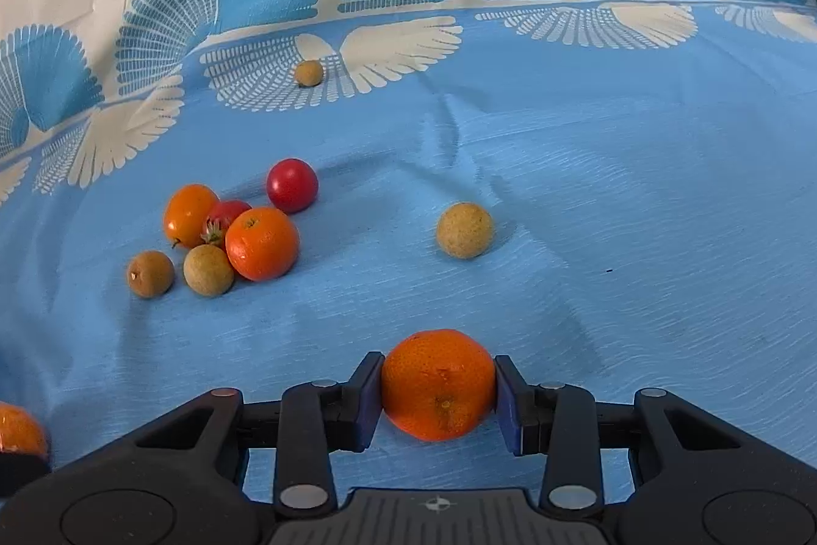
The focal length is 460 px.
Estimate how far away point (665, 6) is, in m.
0.46
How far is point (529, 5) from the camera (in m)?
0.46
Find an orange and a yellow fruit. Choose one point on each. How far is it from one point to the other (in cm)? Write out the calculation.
Orange: pixel (439, 375), depth ≈ 11.9 cm
Yellow fruit: pixel (208, 273), depth ≈ 20.7 cm
Offset in the image plane ≈ 11.7 cm
Depth offset = 20.7 - 11.9 = 8.8 cm
Straight-line distance = √(offset in the image plane² + depth offset²) = √(11.7² + 8.8²) = 14.6 cm
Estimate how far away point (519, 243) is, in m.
0.21
